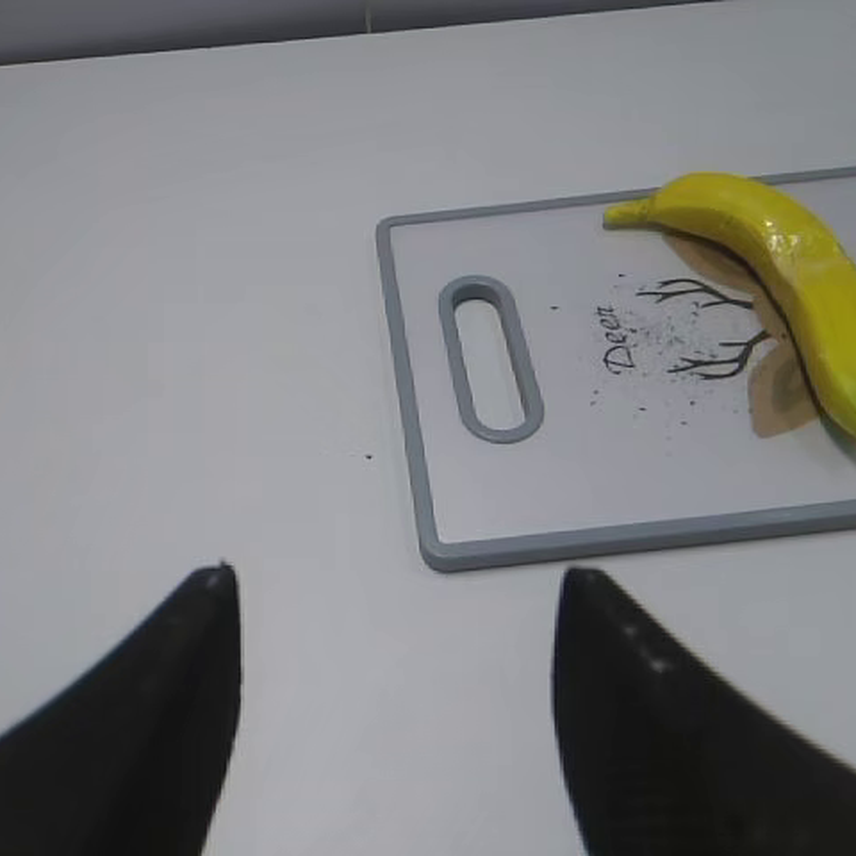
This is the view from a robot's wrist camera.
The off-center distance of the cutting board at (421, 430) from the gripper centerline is 1.5 centimeters right.
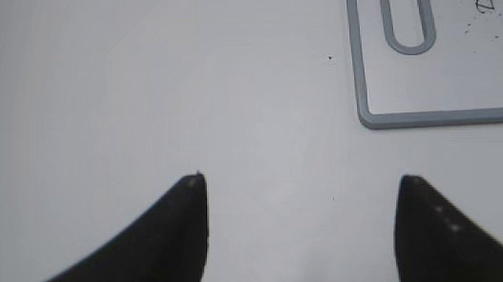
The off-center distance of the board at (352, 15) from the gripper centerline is 4.6 centimeters right.
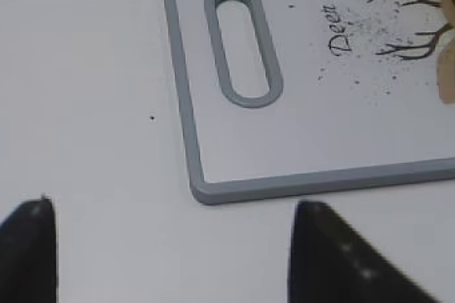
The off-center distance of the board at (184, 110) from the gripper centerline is 1.1 centimeters right.
